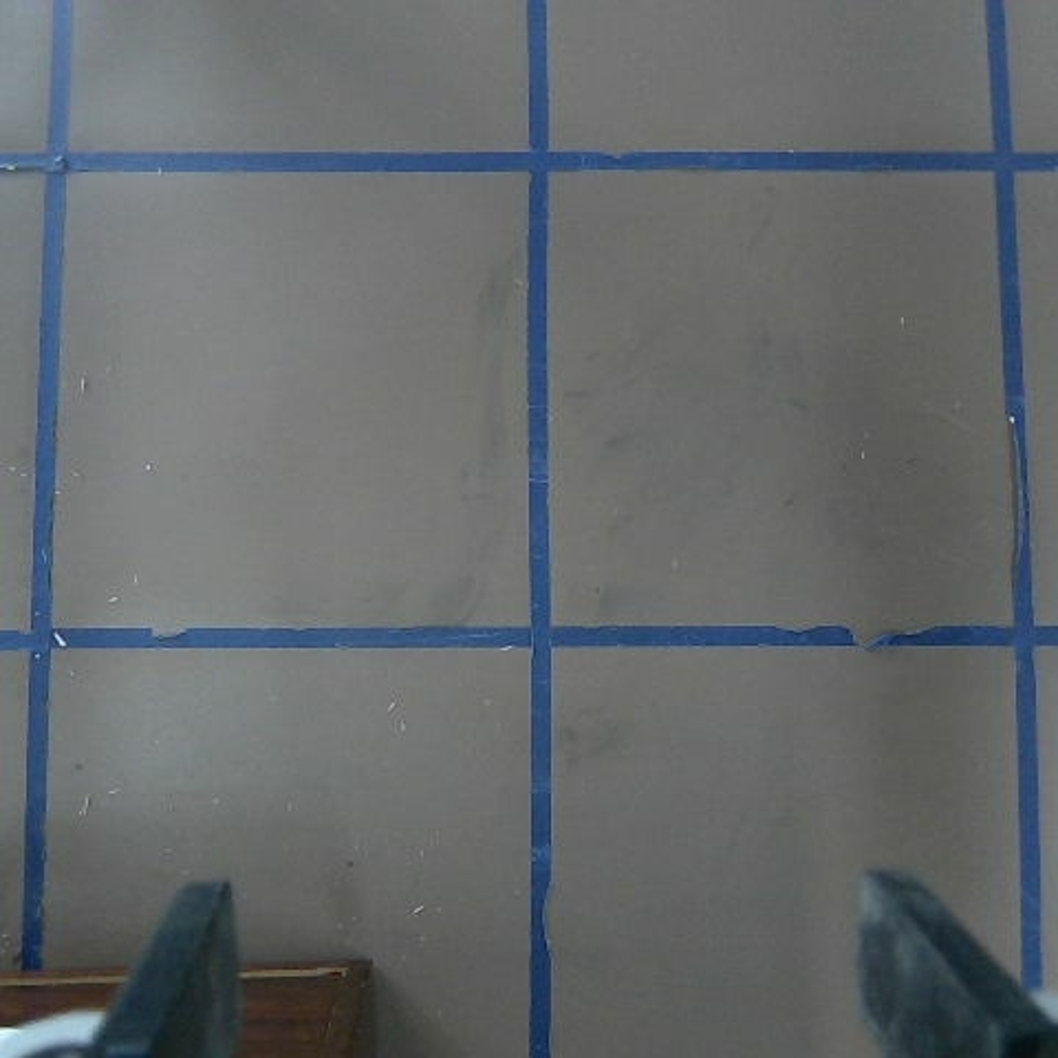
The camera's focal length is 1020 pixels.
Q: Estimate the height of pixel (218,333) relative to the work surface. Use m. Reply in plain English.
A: Its height is 0.000 m.
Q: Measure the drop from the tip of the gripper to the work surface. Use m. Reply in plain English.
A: The drop is 0.338 m.
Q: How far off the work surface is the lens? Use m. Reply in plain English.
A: The camera is at 0.501 m.
